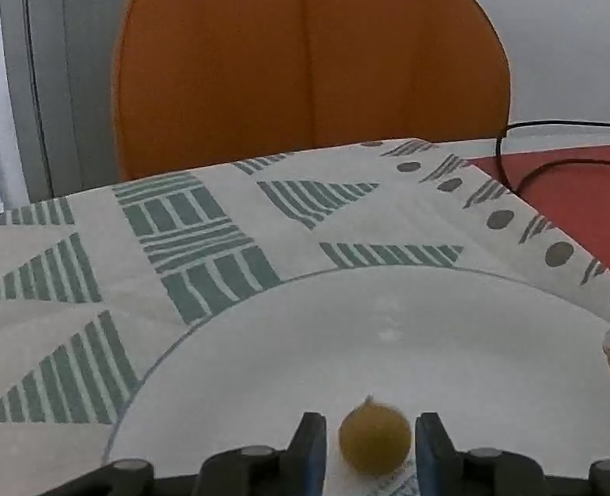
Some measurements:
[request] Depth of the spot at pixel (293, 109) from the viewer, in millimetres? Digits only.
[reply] 657
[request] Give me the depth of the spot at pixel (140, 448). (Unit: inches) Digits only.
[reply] 6.5
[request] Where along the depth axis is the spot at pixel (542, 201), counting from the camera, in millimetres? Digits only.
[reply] 391
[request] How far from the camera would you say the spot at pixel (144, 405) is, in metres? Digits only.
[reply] 0.177
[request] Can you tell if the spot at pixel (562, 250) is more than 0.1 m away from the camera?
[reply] yes
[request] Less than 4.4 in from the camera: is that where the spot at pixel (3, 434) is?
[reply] no
